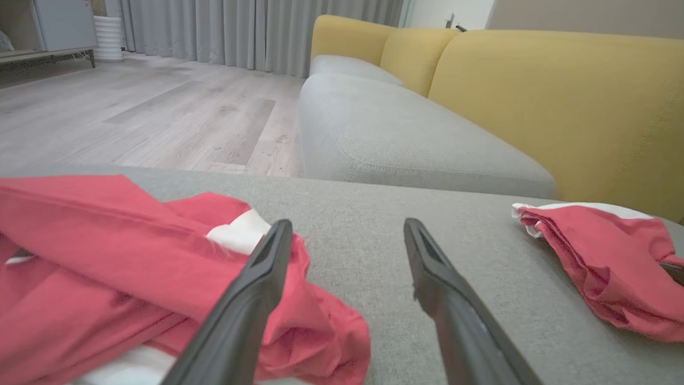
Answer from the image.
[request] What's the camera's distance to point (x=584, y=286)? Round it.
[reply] 0.2 m.
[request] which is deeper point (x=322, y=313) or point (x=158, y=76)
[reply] Point (x=158, y=76).
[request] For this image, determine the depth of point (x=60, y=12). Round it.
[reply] 1.8 m.
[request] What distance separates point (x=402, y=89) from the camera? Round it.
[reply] 1.3 m.
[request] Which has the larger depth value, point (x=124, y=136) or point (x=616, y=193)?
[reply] Point (x=124, y=136).
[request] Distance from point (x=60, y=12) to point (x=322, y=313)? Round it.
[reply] 2.8 m.
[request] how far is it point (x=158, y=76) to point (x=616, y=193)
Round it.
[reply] 2.8 m.
